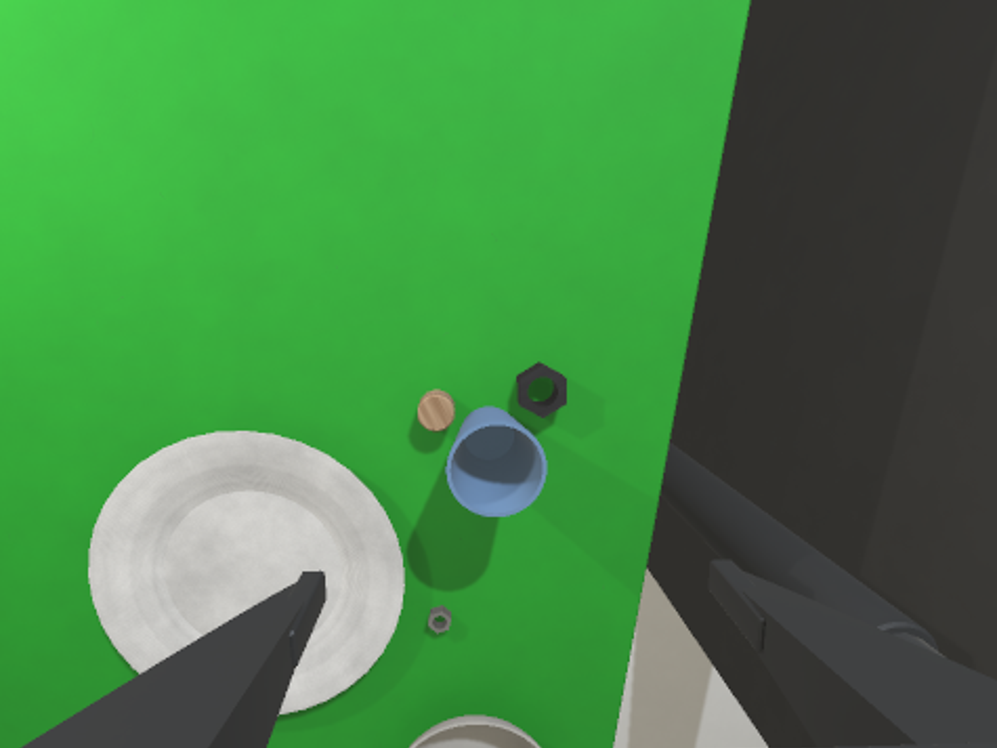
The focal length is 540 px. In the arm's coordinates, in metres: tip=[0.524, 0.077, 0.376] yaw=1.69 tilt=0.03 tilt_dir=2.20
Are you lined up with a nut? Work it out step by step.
Nut: at (550, 400)
Spot straight below the gripper: (471, 363)
Offset right in the image ≈ 0.066 m
Offset up in the image ≈ -0.031 m
Image right, in the arm's axes = (cos(yaw), sin(yaw)) = (cos(1.69), sin(1.69)) = (-0.119, 0.993)
Image up, in the arm's axes = (-sin(yaw), cos(yaw)) = (-0.993, -0.119)
Move = offset right · image right + offset up · image up = 0.066 · (-0.119, 0.993) + (-0.031) · (-0.993, -0.119) = (0.023, 0.069) m
New position = tip + move = (0.524, 0.077) + (0.023, 0.069) = (0.547, 0.146) m
Length of the move = √(0.023² + 0.069²) = 0.073 m
Lined up (within 0.02 m)? 0.073 ≥ 0.02, so no
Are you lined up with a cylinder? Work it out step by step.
Cylinder: at (435, 410)
Spot straight below the gripper: (471, 363)
Offset right in the image ≈ -0.031 m
Offset up in the image ≈ -0.035 m
Image right, in the arm's axes = (cos(yaw), sin(yaw)) = (cos(1.69), sin(1.69)) = (-0.119, 0.993)
Image up, in the arm's axes = (-sin(yaw), cos(yaw)) = (-0.993, -0.119)
Move = offset right · image right + offset up · image up = -0.031 · (-0.119, 0.993) + (-0.035) · (-0.993, -0.119) = (0.038, -0.027) m
New position = tip + move = (0.524, 0.077) + (0.038, -0.027) = (0.562, 0.050) m
Length of the move = √(0.038² + (-0.027)²) = 0.047 m
Lined up (within 0.02 m)? 0.047 ≥ 0.02, so no
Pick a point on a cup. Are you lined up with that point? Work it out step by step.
Cup: at (496, 465)
Spot straight below the gripper: (471, 363)
Offset right in the image ≈ 0.019 m
Offset up in the image ≈ -0.085 m
Image right, in the arm's axes = (cos(yaw), sin(yaw)) = (cos(1.69), sin(1.69)) = (-0.119, 0.993)
Image up, in the arm's axes = (-sin(yaw), cos(yaw)) = (-0.993, -0.119)
Move = offset right · image right + offset up · image up = 0.019 · (-0.119, 0.993) + (-0.085) · (-0.993, -0.119) = (0.082, 0.029) m
New position = tip + move = (0.524, 0.077) + (0.082, 0.029) = (0.606, 0.106) m
Length of the move = √(0.082² + 0.029²) = 0.087 m
Lined up (within 0.02 m)? 0.087 ≥ 0.02, so no
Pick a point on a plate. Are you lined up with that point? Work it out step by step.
Plate: at (244, 547)
Spot straight below the gripper: (471, 363)
Offset right in the image ≈ -0.202 m
Offset up in the image ≈ -0.158 m
Image right, in the arm's axes = (cos(yaw), sin(yaw)) = (cos(1.69), sin(1.69)) = (-0.119, 0.993)
Image up, in the arm's axes = (-sin(yaw), cos(yaw)) = (-0.993, -0.119)
Move = offset right · image right + offset up · image up = -0.202 · (-0.119, 0.993) + (-0.158) · (-0.993, -0.119) = (0.181, -0.182) m
New position = tip + move = (0.524, 0.077) + (0.181, -0.182) = (0.705, -0.105) m
Length of the move = √(0.181² + (-0.182)²) = 0.257 m
Lined up (within 0.02 m)? 0.257 ≥ 0.02, so no
